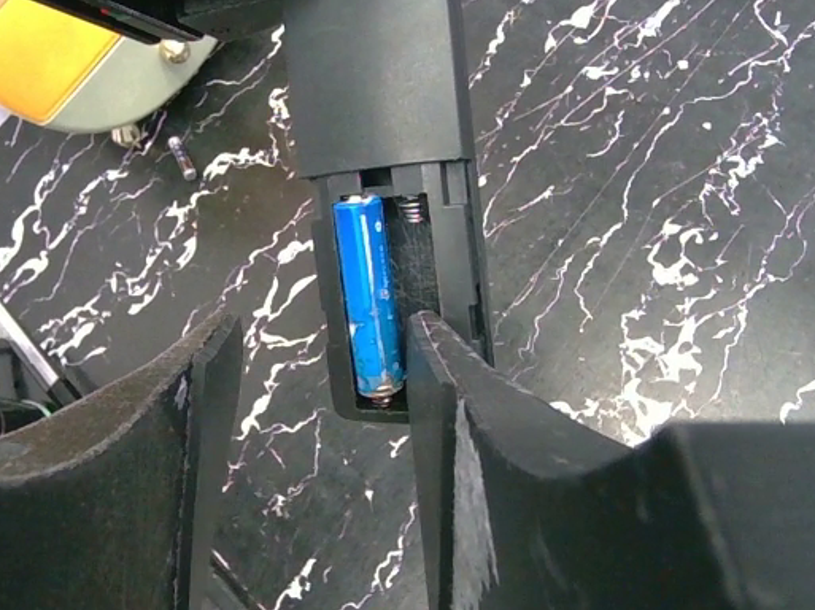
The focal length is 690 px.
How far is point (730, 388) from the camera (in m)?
0.38
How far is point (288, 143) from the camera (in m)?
0.54
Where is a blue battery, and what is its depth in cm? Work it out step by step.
Location: (358, 213)
Endpoints: (355, 195), (383, 398)
Size in pixels = √((383 - 355)² + (398 - 195)²) = 205 px
Physical size ≈ 4.1 cm
Depth = focal length × physical size / size in pixels = 690 × 4.1 / 205 = 13.8 cm
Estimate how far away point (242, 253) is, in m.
0.52
